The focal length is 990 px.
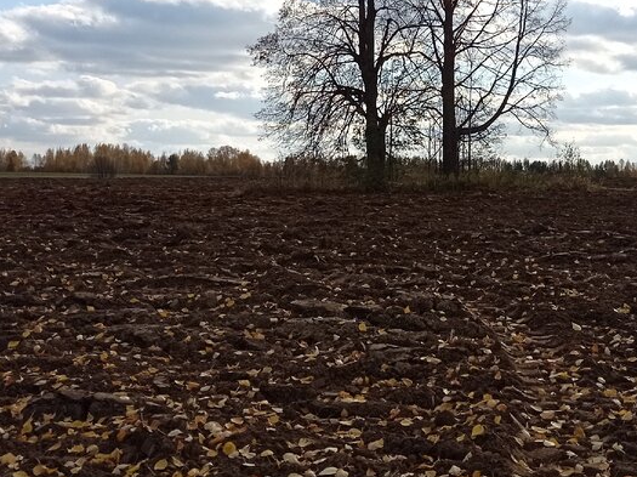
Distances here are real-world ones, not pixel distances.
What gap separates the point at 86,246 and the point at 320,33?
48.9 feet

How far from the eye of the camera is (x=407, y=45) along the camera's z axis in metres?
29.3

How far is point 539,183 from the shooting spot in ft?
88.9

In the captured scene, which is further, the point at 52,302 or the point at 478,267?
the point at 478,267

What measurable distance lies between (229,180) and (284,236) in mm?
20426

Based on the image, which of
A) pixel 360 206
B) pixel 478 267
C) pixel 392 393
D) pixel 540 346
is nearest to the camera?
pixel 392 393

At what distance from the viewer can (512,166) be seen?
29.1 meters

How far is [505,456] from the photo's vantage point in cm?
729

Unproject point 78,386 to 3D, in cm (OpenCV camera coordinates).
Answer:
(-208, 128, 893)

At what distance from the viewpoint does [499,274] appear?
14.0 meters

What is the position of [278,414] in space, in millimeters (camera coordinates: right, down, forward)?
(-317, 1435, 8299)

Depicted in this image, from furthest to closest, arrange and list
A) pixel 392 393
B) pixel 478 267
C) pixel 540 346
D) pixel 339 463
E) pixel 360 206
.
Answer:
pixel 360 206 > pixel 478 267 > pixel 540 346 > pixel 392 393 > pixel 339 463

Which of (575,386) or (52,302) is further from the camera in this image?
(52,302)

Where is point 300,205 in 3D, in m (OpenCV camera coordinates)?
(-0.39, -0.75, 22.53)

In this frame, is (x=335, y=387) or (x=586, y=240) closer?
(x=335, y=387)

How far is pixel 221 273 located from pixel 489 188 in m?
14.7

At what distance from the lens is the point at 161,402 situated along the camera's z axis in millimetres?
8493

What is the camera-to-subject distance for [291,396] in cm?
873

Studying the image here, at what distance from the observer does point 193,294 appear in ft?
40.8

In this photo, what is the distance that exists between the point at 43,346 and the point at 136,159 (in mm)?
34839

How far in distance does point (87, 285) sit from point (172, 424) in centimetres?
551

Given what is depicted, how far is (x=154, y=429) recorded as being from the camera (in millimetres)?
7715

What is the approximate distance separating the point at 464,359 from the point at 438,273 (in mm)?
4425
